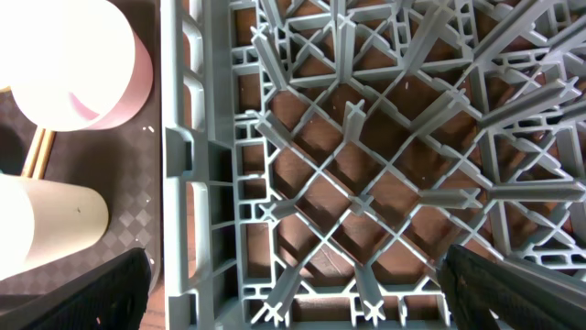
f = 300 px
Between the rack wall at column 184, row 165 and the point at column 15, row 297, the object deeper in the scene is the point at column 15, row 297.
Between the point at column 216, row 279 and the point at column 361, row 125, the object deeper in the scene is the point at column 216, row 279.
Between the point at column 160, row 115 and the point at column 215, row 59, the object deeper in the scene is the point at column 160, row 115.
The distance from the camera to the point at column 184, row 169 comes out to 188 mm.
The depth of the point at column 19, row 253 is 195 mm.
